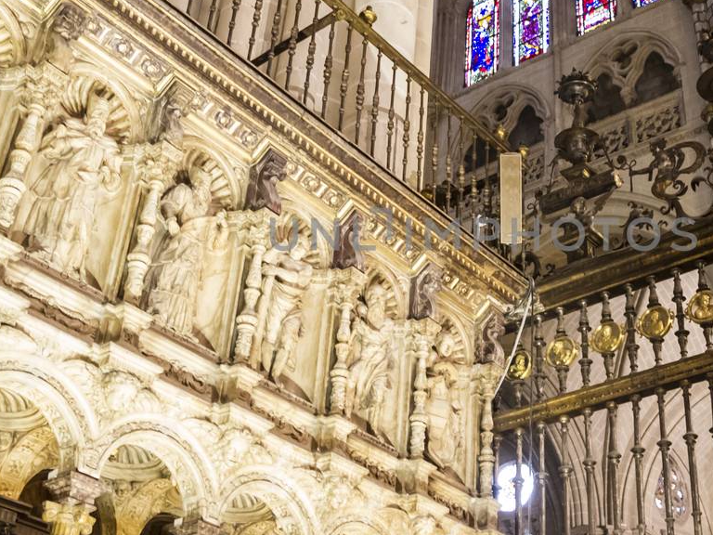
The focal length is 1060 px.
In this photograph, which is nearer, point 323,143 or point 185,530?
point 185,530

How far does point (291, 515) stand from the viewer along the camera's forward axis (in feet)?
16.3

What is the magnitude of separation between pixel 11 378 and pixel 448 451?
2.67 m

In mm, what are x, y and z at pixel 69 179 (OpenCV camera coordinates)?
(-1211, -377, 4674)

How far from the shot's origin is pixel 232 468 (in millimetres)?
4765

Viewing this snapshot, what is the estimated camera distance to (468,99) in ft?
60.6

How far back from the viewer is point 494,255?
6.68 meters

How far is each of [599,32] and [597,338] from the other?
12.1 metres

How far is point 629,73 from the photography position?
52.9 ft

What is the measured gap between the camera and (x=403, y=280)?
613 cm

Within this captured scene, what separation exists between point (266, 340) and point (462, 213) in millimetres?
5674

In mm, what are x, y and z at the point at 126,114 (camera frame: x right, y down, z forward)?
(-1047, -706, 5013)

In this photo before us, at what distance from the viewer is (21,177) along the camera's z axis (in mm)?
4417

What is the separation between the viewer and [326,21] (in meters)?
6.32

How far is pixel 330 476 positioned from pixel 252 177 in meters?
1.53

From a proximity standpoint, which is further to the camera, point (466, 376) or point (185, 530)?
point (466, 376)

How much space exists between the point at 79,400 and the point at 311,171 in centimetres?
188

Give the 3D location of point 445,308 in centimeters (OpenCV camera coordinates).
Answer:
(54, 25, 639)

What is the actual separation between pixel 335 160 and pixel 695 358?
7.50 feet

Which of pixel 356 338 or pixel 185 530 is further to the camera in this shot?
pixel 356 338

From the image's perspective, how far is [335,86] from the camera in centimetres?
795
